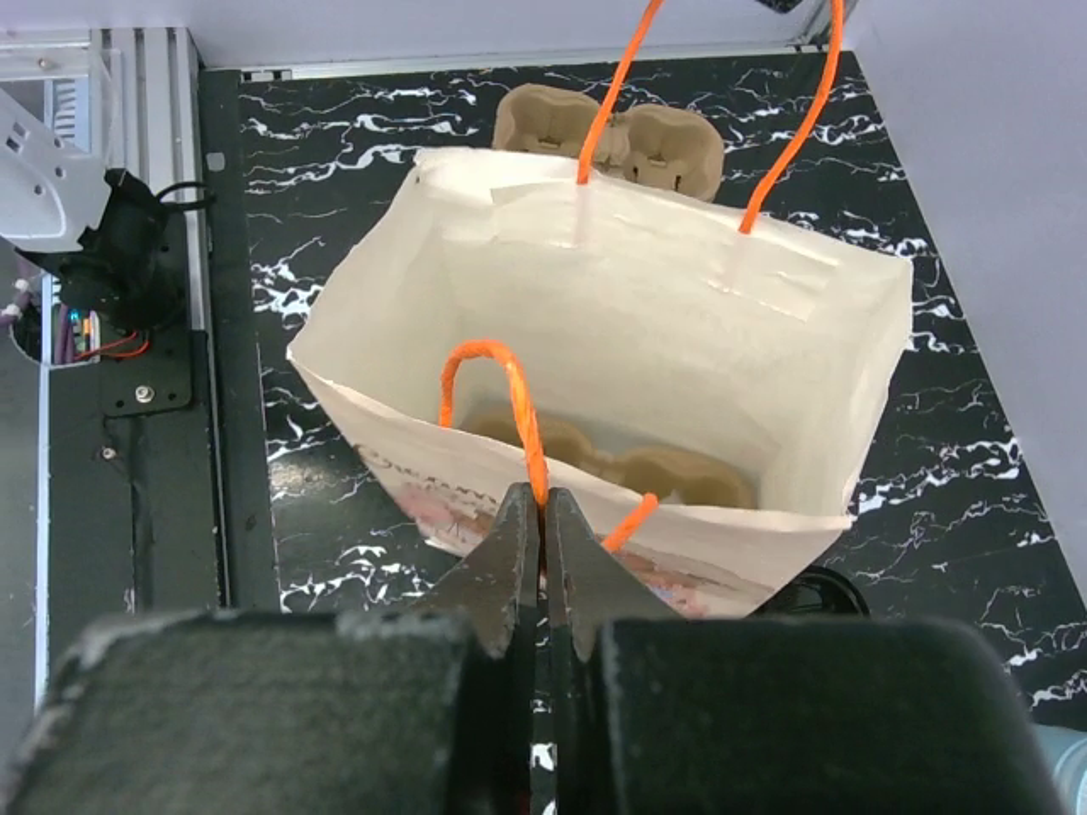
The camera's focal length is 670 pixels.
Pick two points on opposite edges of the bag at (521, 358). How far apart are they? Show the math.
Real span ≈ 21.1 cm
Edges: (320, 298), (864, 460)
Apparent span = √((864 − 320)² + (460 − 298)²) = 568 px
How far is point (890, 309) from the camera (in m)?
0.251
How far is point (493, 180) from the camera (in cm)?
29.2
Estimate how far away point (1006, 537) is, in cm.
62.3
